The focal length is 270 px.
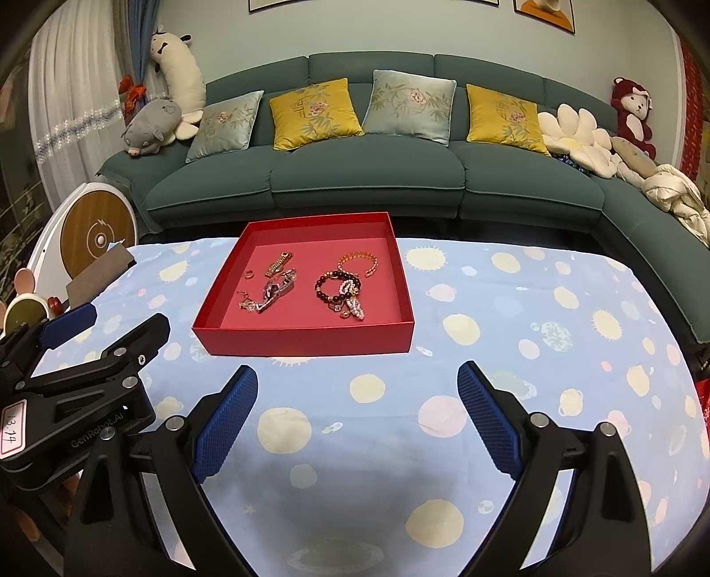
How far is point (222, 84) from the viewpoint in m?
1.216

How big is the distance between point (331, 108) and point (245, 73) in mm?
730

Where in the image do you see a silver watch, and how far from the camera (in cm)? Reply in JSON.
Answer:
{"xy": [278, 291], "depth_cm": 36.1}

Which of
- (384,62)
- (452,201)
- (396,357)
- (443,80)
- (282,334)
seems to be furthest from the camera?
(384,62)

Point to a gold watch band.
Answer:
(278, 264)

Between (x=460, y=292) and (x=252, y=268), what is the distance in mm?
316

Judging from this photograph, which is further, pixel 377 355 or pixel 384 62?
pixel 384 62

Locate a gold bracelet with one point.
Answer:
[358, 262]

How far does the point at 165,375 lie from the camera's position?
26.8 centimetres

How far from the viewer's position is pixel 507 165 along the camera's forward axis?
2.741 feet

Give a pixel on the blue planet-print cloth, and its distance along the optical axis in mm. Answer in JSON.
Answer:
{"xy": [510, 320], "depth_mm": 308}

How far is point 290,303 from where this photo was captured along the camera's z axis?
0.355 m

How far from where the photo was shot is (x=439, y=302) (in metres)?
0.339

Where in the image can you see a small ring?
(249, 274)

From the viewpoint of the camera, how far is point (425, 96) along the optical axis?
3.299ft

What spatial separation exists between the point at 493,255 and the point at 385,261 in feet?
0.601

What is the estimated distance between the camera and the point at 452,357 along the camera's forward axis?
0.911 ft

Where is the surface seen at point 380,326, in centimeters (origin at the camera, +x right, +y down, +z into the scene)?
(2.4, 3.7, 25.6)

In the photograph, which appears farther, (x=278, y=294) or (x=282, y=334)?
(x=278, y=294)

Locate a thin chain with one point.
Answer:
(249,305)

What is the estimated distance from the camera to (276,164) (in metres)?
0.950

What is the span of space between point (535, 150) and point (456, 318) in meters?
1.170

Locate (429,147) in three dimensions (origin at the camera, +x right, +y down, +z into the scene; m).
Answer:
(0.296, -0.561, 0.958)
